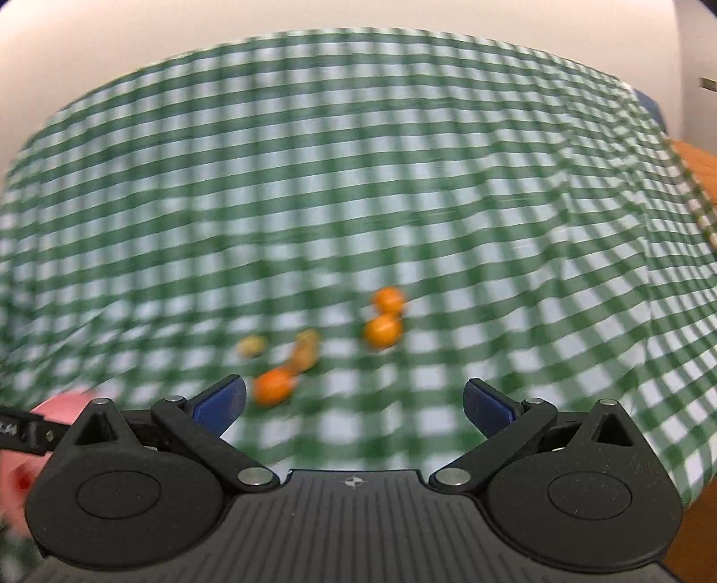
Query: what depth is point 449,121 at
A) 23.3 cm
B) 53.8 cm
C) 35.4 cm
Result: B
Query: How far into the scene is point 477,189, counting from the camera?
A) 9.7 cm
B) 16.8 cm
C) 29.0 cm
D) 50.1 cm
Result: D
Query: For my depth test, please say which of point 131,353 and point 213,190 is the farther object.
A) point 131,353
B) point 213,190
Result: B
